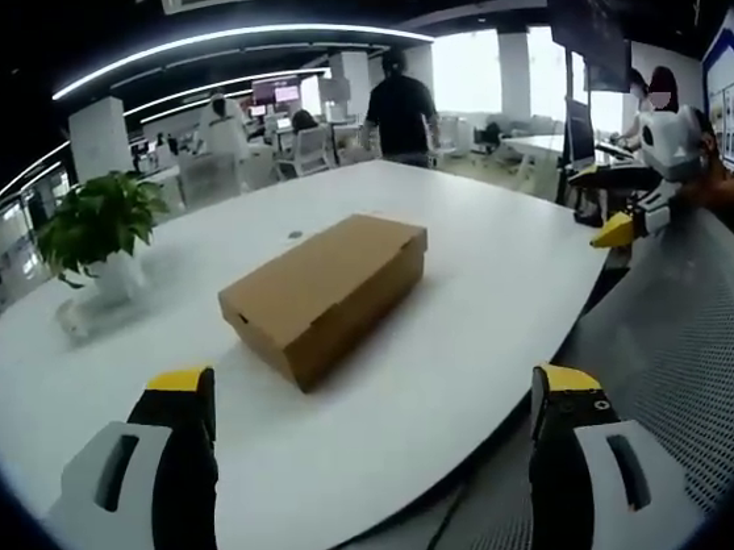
Relative to the camera, is the closed cardboard box at (321,295) farther off than the surface at (572,154)? Write 1 for yes and 0 for no.

0

Is the white table at (463,342) or is the surface at (438,76) the farther one from the camera?

That's the surface at (438,76).

Tell me the distance from the camera to the surface at (586,186). Report lengths in m.

Roughly 0.270m from the viewpoint.

farther from camera: the surface at (254,45) than the surface at (230,465)? Write 1 for yes and 0 for no.

1

Quick one: depth of the surface at (501,342), in m?

The depth is 0.343m.

How far away does the surface at (182,54) sit from the point where this was shot, in m?

The depth is 2.847m.

